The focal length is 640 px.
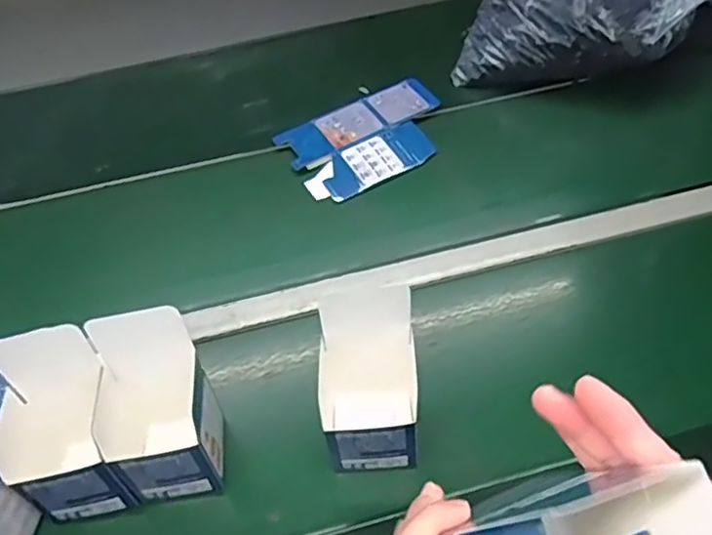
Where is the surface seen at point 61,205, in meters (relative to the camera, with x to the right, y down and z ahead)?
(-0.398, -0.084, 0.865)

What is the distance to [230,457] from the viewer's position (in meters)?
0.66

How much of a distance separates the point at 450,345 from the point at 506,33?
1.558 ft

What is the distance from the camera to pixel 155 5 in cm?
225.7

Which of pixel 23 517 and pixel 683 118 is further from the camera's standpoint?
pixel 683 118

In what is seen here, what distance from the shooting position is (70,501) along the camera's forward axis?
574 mm

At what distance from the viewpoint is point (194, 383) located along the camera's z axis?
56.2cm

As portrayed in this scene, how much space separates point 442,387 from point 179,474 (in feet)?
0.90

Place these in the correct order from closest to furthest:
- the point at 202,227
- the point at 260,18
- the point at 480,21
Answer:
1. the point at 202,227
2. the point at 480,21
3. the point at 260,18

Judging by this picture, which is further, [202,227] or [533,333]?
[202,227]

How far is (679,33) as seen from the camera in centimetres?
85.8

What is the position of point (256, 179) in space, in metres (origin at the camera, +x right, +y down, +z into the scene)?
(-0.137, -0.121, 0.875)

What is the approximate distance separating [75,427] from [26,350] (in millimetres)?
103

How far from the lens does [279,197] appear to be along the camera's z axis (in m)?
0.86

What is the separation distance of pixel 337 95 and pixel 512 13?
27.5 centimetres

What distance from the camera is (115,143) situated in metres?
0.93

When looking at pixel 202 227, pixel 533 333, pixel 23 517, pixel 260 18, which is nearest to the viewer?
pixel 23 517

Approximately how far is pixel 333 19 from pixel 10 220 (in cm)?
211.8

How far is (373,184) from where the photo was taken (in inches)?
33.34

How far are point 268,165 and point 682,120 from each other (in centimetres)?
62.4

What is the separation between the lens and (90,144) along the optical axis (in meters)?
0.93

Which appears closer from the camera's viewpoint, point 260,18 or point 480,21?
point 480,21

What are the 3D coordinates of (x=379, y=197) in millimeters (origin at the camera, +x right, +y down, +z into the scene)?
(31, -91, 833)
